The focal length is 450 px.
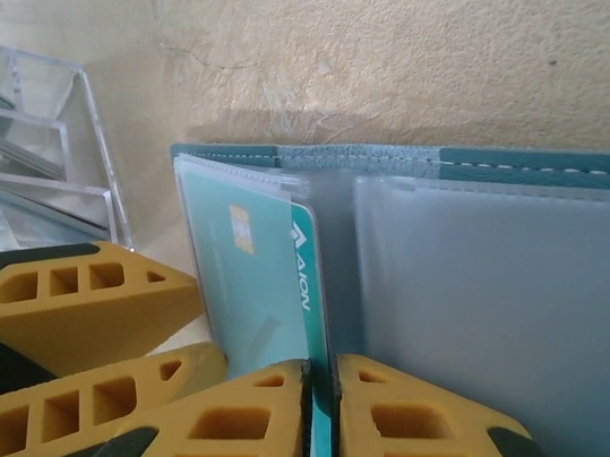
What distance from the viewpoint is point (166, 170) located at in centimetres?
17.0

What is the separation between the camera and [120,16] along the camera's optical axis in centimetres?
16.9

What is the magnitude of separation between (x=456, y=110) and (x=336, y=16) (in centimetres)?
3.3

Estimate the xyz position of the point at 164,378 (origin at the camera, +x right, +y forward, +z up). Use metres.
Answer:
(-0.037, 0.120, -0.040)

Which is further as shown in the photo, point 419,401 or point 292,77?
point 292,77

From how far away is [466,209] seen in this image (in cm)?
6.9

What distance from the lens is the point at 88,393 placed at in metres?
0.112

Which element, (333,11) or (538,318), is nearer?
(538,318)

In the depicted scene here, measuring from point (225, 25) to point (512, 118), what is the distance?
0.269ft

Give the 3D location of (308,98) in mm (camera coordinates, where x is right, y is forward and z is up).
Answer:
(1, 99, 29)

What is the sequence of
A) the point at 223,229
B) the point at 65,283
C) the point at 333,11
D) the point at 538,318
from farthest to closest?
1. the point at 65,283
2. the point at 223,229
3. the point at 333,11
4. the point at 538,318

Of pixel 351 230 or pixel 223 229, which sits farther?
pixel 223 229

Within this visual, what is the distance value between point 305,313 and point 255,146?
0.048 m

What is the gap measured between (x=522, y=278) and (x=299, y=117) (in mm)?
61

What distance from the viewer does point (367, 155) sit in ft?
0.289

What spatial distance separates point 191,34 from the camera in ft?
0.433

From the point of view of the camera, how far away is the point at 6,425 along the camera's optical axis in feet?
0.354

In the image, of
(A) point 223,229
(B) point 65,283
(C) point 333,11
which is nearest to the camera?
(C) point 333,11

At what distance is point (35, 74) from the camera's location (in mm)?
207

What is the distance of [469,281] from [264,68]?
0.071m

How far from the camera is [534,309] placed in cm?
6.4

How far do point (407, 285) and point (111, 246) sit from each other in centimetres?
11.0

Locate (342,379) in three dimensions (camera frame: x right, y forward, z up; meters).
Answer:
(0.007, 0.080, -0.027)
